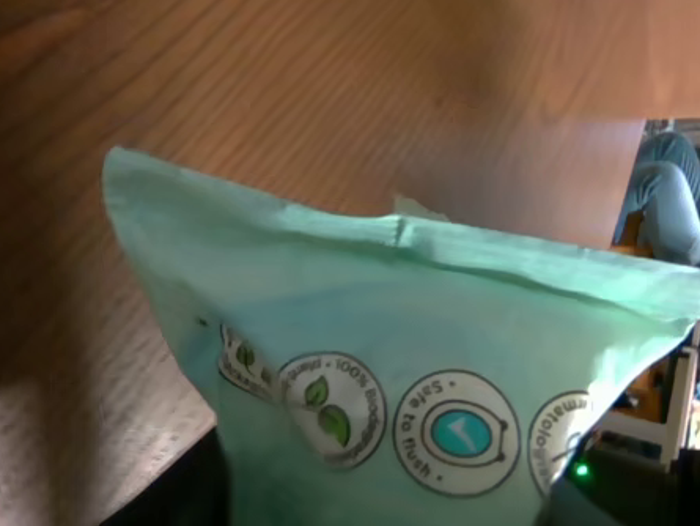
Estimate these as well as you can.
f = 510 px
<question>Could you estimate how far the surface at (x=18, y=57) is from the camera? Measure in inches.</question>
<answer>3.9 in</answer>
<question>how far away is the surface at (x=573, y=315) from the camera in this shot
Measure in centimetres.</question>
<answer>7.4 cm</answer>
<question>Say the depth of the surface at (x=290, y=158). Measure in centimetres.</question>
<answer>15.9 cm</answer>
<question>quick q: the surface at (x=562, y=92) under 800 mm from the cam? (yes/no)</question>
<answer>yes</answer>
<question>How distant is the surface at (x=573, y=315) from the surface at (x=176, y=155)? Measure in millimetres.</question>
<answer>99 mm</answer>
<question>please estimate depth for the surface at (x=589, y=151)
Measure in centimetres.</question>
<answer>46.4 cm</answer>
